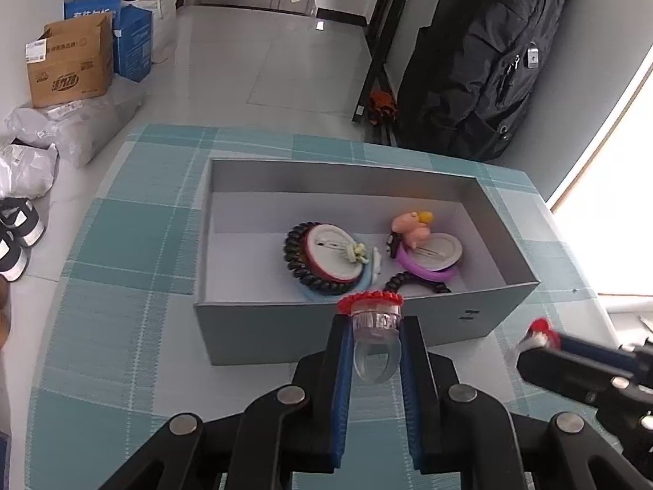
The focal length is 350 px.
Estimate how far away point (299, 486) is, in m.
0.138
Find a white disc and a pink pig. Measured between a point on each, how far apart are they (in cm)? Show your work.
White disc: at (438, 252), depth: about 24.9 cm
Pink pig: at (409, 226), depth: about 24.0 cm
Gap across the image: about 2.8 cm
Depth gap = 24.9 - 24.0 = 0.9 cm
Total distance = sqrt(gap across the image^2 + depth gap^2) = sqrt(2.8^2 + 0.9^2) = 2.9 cm
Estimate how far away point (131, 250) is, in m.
0.192
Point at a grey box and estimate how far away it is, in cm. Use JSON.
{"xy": [254, 316], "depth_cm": 13.8}
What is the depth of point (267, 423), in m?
0.068
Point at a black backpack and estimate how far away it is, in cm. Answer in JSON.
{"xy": [473, 67], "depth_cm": 47.0}
